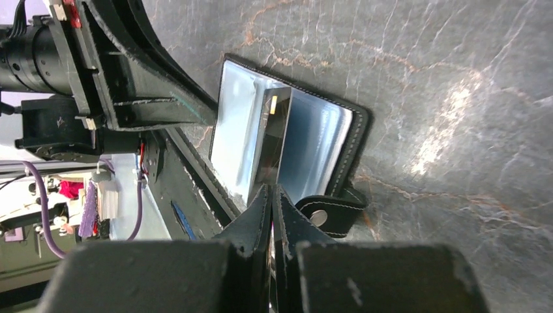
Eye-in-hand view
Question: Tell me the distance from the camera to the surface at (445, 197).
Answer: 11.5cm

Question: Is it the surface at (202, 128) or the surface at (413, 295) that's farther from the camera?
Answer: the surface at (202, 128)

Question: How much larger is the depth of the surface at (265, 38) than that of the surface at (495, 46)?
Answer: 10.5cm

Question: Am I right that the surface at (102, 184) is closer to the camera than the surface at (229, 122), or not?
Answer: no

